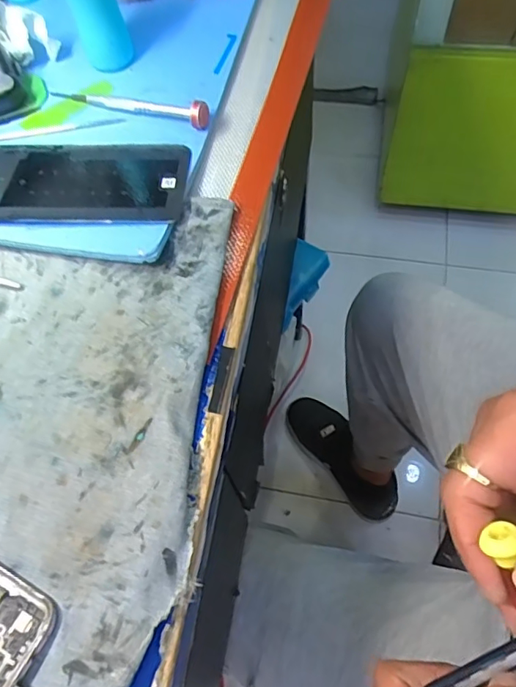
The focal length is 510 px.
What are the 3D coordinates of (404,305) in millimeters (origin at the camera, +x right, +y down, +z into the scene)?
(162, -42, 562)

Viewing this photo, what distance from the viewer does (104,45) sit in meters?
0.367

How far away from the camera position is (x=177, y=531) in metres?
0.242

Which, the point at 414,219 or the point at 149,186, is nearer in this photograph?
the point at 149,186

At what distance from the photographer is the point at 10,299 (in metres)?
0.300

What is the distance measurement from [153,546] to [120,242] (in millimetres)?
170

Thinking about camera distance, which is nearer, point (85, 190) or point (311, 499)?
point (85, 190)

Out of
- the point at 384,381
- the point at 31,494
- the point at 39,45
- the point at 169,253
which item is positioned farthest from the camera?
the point at 384,381

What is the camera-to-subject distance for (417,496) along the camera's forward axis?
99.4 cm

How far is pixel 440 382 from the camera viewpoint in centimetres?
52.5

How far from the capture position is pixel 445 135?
109.6cm

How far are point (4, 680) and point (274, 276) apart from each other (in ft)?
1.421

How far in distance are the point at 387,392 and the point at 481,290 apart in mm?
803

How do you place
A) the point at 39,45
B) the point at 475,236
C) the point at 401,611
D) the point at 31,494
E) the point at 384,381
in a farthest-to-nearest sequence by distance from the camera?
the point at 475,236
the point at 384,381
the point at 401,611
the point at 39,45
the point at 31,494

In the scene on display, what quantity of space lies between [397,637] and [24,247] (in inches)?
15.91

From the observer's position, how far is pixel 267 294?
21.84 inches

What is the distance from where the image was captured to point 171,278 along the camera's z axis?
299mm

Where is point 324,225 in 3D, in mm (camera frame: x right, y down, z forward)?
(170, -304, 1301)

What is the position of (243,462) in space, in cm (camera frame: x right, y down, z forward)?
(-1.3, 11.0, 46.6)

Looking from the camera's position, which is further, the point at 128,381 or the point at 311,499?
the point at 311,499

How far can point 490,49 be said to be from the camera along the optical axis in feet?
2.946

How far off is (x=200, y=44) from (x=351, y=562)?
1.533ft

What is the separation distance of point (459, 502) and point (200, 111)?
29.0cm
